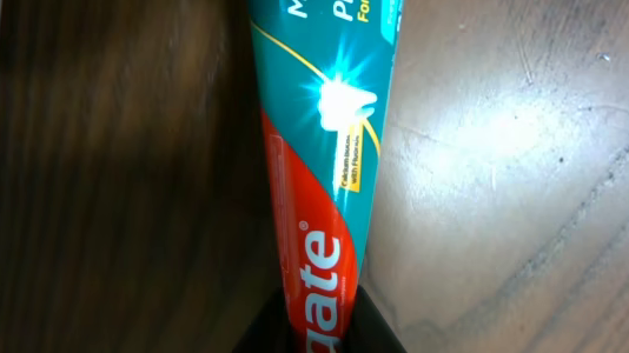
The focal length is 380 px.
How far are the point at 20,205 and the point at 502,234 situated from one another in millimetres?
114

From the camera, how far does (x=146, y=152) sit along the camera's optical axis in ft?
0.273

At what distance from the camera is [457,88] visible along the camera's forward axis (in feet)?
0.273

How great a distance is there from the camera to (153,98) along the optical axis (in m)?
0.080

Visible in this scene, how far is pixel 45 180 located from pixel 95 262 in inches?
0.88

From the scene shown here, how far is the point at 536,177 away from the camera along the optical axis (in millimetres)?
91

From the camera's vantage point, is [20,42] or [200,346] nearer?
[20,42]

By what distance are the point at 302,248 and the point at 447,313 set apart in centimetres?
5.5

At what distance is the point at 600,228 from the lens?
0.318 ft

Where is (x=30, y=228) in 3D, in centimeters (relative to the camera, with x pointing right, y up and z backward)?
(-6.6, -1.2, -8.7)

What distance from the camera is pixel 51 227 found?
8.7 centimetres

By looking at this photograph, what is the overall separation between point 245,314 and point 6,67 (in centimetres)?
7.6

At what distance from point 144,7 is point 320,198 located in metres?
0.051

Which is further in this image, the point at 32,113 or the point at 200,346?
the point at 200,346

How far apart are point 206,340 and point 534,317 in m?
0.088

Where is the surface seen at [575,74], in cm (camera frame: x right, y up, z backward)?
(5.8, 2.3, -8.4)

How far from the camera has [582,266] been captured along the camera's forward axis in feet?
0.329

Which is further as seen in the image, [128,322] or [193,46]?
[128,322]

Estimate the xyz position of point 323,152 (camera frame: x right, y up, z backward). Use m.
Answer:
(0.001, 0.004, -0.063)

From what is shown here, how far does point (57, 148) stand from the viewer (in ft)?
0.268

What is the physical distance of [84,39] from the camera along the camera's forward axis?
0.075 metres
